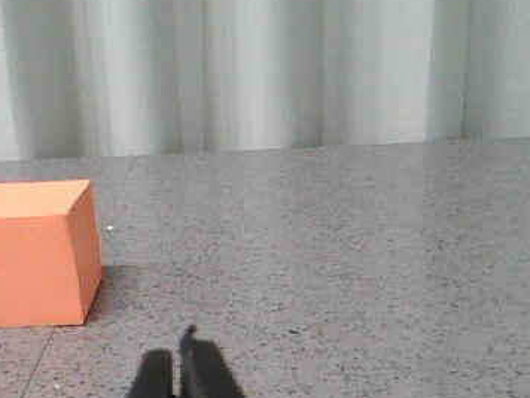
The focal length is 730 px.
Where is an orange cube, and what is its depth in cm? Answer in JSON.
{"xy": [26, 255], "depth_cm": 37.7}
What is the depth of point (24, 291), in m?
0.383
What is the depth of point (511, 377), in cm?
31.5
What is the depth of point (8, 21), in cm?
68.1
